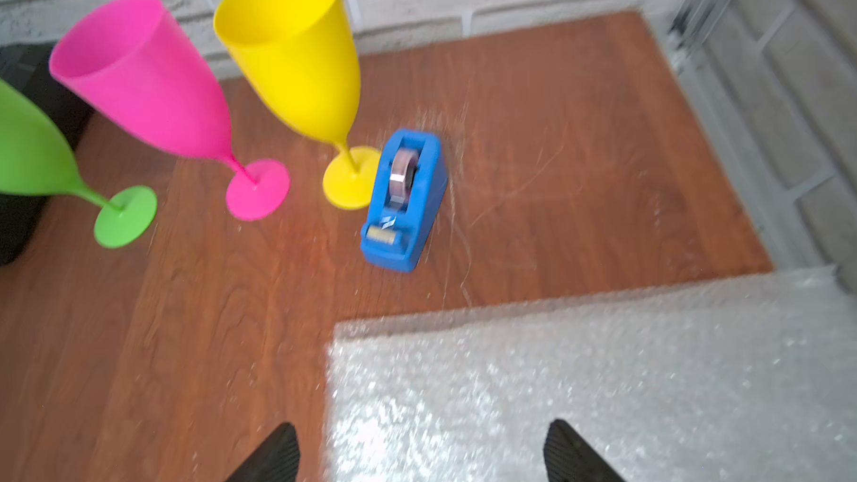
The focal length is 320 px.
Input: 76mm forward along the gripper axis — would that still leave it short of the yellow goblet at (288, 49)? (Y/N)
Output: Y.
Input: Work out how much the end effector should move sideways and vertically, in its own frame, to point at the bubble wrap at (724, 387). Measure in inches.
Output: It's 8.3in right and 3.5in down.
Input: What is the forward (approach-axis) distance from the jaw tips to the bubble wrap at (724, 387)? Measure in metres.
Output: 0.103m in the pointing direction.
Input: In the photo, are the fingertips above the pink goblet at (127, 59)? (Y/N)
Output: N.
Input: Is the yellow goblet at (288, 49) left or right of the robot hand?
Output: I'd say left.
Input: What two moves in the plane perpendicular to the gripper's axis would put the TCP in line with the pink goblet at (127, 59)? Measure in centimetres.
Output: Move 18.9cm left and 10.4cm up.
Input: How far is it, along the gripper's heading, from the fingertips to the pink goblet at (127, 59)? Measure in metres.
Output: About 0.167m.
